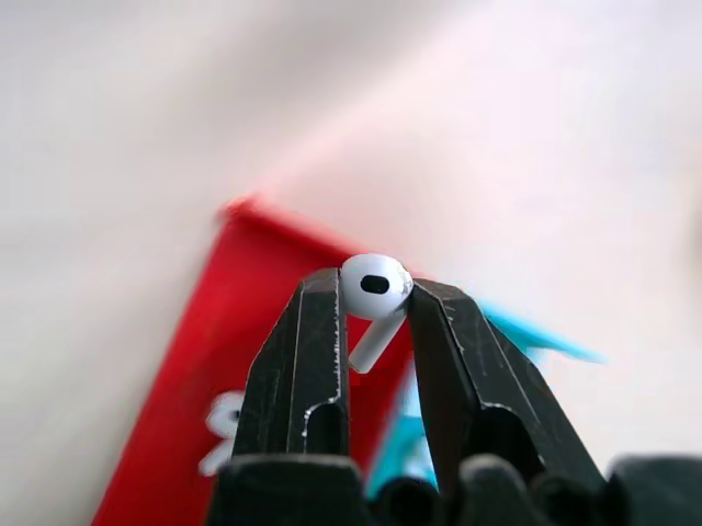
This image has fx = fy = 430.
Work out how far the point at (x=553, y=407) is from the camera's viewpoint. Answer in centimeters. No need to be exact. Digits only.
6
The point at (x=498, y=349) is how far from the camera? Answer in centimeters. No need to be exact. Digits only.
7
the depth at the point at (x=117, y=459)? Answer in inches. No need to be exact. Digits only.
6
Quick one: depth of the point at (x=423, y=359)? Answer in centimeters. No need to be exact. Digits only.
8
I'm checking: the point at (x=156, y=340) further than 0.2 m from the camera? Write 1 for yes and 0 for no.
0
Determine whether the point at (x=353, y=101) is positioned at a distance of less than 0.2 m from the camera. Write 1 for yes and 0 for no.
1
